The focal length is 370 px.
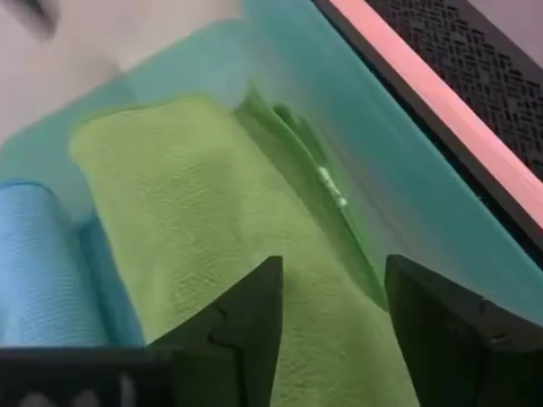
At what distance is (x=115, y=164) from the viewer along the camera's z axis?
14.8cm

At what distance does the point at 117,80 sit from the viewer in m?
0.224

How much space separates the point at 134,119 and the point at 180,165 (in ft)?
0.105

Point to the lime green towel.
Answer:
[196,193]

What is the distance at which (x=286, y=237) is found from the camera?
0.129 m

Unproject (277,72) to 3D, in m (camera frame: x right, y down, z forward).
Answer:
(0.004, -0.074, 0.209)

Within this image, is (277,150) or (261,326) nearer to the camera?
(261,326)

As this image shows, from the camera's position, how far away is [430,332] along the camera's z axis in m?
0.074

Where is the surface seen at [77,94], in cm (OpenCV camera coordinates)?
(-11.7, -6.6, 23.1)

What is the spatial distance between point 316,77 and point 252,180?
9.3 centimetres

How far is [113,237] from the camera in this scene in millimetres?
138

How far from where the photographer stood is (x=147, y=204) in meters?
0.139

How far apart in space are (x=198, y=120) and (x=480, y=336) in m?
0.128

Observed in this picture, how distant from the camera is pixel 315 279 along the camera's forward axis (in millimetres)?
123

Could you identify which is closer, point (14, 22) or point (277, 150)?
point (277, 150)

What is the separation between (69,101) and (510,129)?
46.2 cm

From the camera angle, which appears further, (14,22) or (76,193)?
(14,22)

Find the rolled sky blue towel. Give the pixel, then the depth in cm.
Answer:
[19, 260], 14.8 cm

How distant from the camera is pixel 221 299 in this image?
0.075 metres
